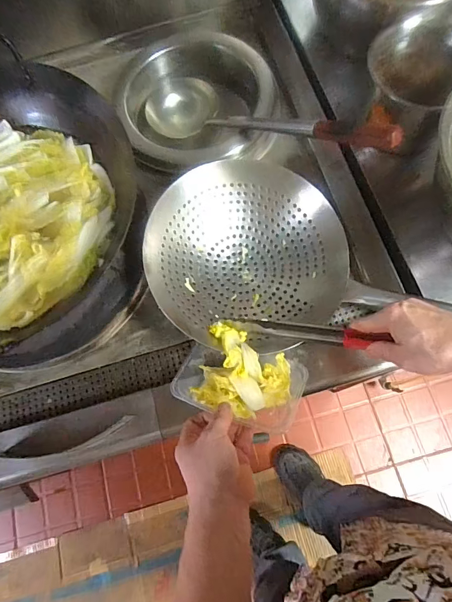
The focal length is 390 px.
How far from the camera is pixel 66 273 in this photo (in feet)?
1.819

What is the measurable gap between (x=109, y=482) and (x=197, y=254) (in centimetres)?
96.2

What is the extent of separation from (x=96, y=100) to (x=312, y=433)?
1083mm

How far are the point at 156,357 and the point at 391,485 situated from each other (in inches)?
38.18

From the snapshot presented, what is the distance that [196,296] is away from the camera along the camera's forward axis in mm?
590

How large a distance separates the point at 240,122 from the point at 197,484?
1.806 ft

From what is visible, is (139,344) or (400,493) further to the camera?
(400,493)

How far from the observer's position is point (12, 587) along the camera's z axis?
1.191m

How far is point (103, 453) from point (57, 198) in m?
0.382

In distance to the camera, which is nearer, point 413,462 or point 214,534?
point 214,534

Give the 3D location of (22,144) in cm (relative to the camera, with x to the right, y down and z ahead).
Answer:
(-32.9, -25.4, 63.0)

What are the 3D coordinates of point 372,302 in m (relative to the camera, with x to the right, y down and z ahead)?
(0.198, 0.002, 0.527)

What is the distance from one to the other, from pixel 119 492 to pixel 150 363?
84.4 cm

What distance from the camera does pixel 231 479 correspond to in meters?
0.396

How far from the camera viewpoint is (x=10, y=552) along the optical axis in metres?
1.232

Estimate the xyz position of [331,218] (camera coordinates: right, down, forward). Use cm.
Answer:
(15.8, -12.4, 58.6)

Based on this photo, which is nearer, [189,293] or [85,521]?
[189,293]

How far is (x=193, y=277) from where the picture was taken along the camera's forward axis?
60.4 centimetres

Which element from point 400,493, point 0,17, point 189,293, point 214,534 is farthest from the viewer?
point 400,493

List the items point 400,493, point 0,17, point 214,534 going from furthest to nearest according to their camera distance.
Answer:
point 400,493, point 0,17, point 214,534

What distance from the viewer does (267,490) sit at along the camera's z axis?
47.31 inches

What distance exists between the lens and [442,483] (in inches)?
46.95

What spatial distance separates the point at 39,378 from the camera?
0.614m
